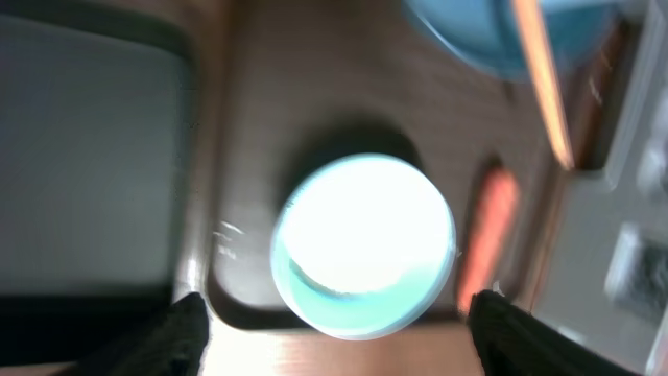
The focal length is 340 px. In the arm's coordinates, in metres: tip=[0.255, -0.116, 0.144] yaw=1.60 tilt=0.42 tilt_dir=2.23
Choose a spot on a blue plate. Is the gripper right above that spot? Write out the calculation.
Blue plate: pixel (470, 24)
Where the gripper would land: (261, 192)
Gap right in the picture ≈ 0.157 m
Gap up in the picture ≈ 0.119 m
Picture right, in the arm's axes = (cos(yaw), sin(yaw)) = (cos(1.60), sin(1.60)) = (-0.029, 1.000)
Picture up, in the arm's axes = (-sin(yaw), cos(yaw)) = (-1.000, -0.029)
Move = gap right · picture right + gap up · picture up = 0.157 · (-0.029, 1.000) + 0.119 · (-1.000, -0.029) = (-0.124, 0.154) m
Goal = tip + move = (0.255, -0.116) + (-0.124, 0.154) = (0.131, 0.038) m
Length of the move = √((-0.124)² + 0.154²) = 0.198 m
Lined up (within 0.02 m)? 0.198 ≥ 0.02, so no
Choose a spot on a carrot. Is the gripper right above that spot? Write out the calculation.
Carrot: pixel (499, 192)
Where the gripper would land: (261, 192)
Gap right in the picture ≈ 0.184 m
Gap up in the picture ≈ -0.007 m
Picture right, in the arm's axes = (cos(yaw), sin(yaw)) = (cos(1.60), sin(1.60)) = (-0.029, 1.000)
Picture up, in the arm's axes = (-sin(yaw), cos(yaw)) = (-1.000, -0.029)
Move = gap right · picture right + gap up · picture up = 0.184 · (-0.029, 1.000) + (-0.007) · (-1.000, -0.029) = (0.002, 0.184) m
Goal = tip + move = (0.255, -0.116) + (0.002, 0.184) = (0.257, 0.068) m
Length of the move = √(0.002² + 0.184²) = 0.184 m
Lined up (within 0.02 m)? 0.184 ≥ 0.02, so no
